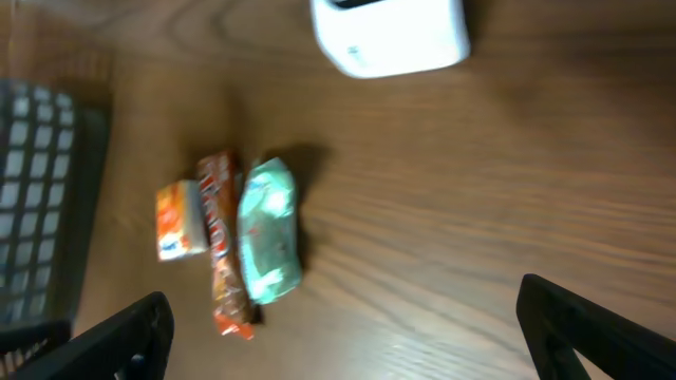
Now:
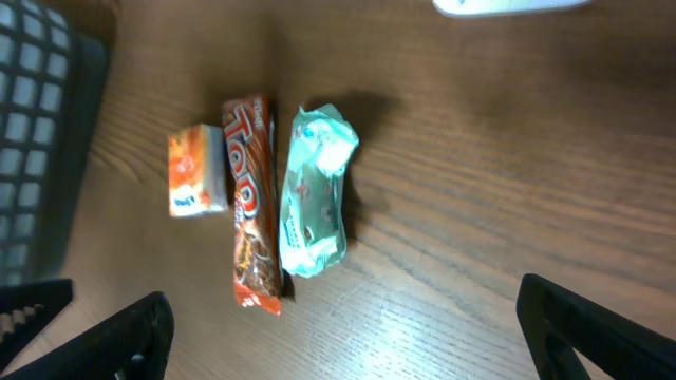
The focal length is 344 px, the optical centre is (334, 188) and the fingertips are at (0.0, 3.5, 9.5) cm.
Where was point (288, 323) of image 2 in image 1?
[262, 347]
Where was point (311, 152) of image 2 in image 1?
[258, 200]
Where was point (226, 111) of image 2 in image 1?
[201, 167]
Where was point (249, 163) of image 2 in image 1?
[219, 210]
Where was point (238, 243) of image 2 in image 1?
[215, 279]
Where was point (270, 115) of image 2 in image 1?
[236, 168]
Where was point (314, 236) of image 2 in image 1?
[267, 269]
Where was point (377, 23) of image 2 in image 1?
[312, 86]
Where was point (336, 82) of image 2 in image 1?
[284, 137]
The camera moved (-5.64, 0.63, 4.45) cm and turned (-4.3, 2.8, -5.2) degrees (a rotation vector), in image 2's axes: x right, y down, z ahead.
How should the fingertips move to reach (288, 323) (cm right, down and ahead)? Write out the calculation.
In image 1: (262, 347)
Lens distortion: small
Corrected for the turn = (262, 347) rotated by (4.3, -2.8, 5.2) degrees = (234, 311)
Disparity in x = 234 - 288 = -54 px
Pixels from centre = 234 - 334 = -100 px
Depth = (focal length * move right - pixels from centre * move ahead) / disparity = (344 * (-5.64) - (-100) * 4.45) / (-54) = (-1940.16 - (-445)) / (-54) = -1495.16 / (-54) = 27.7 cm
Right of the camera = (x - centre x) * depth / focal length = (288 - 334) * 27.7 / 344 = -3.7 cm
Down from the camera = (y - centre y) * depth / focal length = (323 - 188) * 27.7 / 344 = 10.9 cm
From the fingertips = (right, down, depth) - fingertips = (-3.7, 10.9, 27.7) - (0.0, 3.5, 9.5) = (-3.7, 7.4, 18.2) cm
Is that point where the fingertips would close? no
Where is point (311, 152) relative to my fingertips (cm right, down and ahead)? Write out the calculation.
In image 1: (258, 200)
Lens distortion: small
Corrected for the turn = (258, 200) rotated by (4.3, -2.8, 5.2) degrees = (240, 166)
Disparity in x = 240 - 311 = -71 px
Pixels from centre = 240 - 334 = -94 px
Depth = (focal length * move right - pixels from centre * move ahead) / disparity = (344 * (-5.64) - (-94) * 4.45) / (-71) = (-1940.16 - (-418.3)) / (-71) = -1521.86 / (-71) = 21.4 cm
Right of the camera = (x - centre x) * depth / focal length = (311 - 334) * 21.4 / 344 = -1.4 cm
Down from the camera = (y - centre y) * depth / focal length = (152 - 188) * 21.4 / 344 = -2.2 cm
From the fingertips = (right, down, depth) - fingertips = (-1.4, -2.2, 21.4) - (0.0, 3.5, 9.5) = (-1.4, -5.7, 11.9) cm
Is that point where the fingertips would close? no
